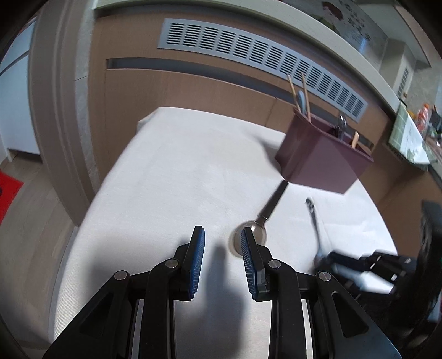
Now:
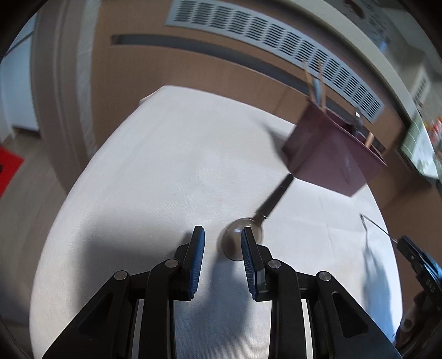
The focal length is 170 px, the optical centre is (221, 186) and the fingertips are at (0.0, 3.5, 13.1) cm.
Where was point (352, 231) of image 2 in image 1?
[348, 224]
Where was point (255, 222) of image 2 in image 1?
[258, 224]
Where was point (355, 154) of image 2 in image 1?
[343, 153]
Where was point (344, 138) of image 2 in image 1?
[329, 142]
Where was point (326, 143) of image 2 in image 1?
[314, 148]
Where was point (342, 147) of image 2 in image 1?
[329, 149]
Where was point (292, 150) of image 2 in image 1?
[284, 158]
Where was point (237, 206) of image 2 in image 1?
[242, 212]
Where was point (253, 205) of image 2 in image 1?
[255, 209]
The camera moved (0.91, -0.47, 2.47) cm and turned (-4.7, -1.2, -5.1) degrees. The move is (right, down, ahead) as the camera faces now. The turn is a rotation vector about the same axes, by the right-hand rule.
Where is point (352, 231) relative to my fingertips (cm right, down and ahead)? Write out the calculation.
Match in image 1: (348, 224)
Lens distortion: too large to triangulate
Depth ≈ 21.0 cm
Right of the camera ≈ 21.4 cm
Down from the camera ≈ 7.3 cm
Offset = (right, down, depth) - fingertips = (21.4, 7.3, 21.0) - (0.0, 3.5, 13.1) = (21.4, 3.8, 7.9) cm
If I closed now, would that point be between the fingertips? no
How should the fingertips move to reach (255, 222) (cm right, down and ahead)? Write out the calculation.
Match in image 1: (258, 224)
Lens distortion: small
With the camera's turn undone = (258, 224) rotated by (4.7, 1.2, 5.1) degrees = (258, 213)
Shift in y = 213 - 222 = -9 px, too small to triangulate
Depth ≈ 16.4 cm
Right of the camera = (x - centre x) * depth / focal length = (255 - 221) * 16.4 / 170 = 3.3 cm
Down from the camera = (y - centre y) * depth / focal length = (222 - 186) * 16.4 / 170 = 3.5 cm
Offset = (right, down, depth) - fingertips = (3.3, 3.5, 16.4) - (0.0, 3.5, 13.1) = (3.3, 0.0, 3.3) cm
If I closed now, would that point be between the fingertips? no
